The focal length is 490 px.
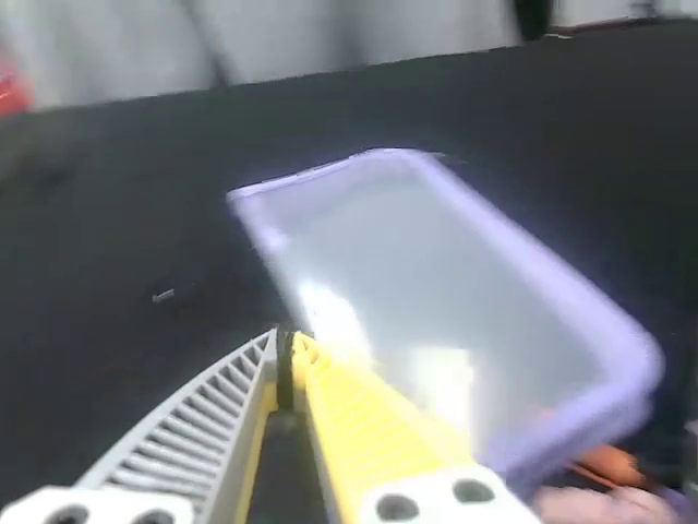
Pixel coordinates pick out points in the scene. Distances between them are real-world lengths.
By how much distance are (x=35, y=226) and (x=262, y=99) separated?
0.21 m

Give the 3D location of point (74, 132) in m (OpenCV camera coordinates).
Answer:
(-0.241, -0.113, 0.460)

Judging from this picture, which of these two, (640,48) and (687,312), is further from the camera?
(640,48)

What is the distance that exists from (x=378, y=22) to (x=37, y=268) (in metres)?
0.39

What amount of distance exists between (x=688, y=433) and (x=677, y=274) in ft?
0.27

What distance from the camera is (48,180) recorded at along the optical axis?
0.42 metres

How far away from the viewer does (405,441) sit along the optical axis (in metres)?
0.09

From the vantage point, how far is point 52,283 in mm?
338

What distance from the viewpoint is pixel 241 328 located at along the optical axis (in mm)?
282

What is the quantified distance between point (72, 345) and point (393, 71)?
1.024ft

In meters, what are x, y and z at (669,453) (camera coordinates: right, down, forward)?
(0.135, 0.081, 0.201)

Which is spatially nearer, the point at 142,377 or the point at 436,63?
the point at 142,377

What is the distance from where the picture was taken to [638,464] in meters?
0.20

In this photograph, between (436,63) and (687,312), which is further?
(436,63)

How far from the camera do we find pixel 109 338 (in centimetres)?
29.7

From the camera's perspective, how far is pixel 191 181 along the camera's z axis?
1.231 feet

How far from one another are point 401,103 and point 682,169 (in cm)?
18.9

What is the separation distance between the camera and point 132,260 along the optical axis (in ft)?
1.10

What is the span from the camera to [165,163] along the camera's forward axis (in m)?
0.40

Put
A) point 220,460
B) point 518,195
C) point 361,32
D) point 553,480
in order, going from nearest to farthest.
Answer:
1. point 220,460
2. point 553,480
3. point 518,195
4. point 361,32

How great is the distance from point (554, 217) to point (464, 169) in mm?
67

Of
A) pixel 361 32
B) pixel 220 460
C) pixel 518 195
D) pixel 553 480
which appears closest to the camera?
pixel 220 460

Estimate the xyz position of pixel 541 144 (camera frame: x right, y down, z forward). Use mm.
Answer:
(134, -72, 326)
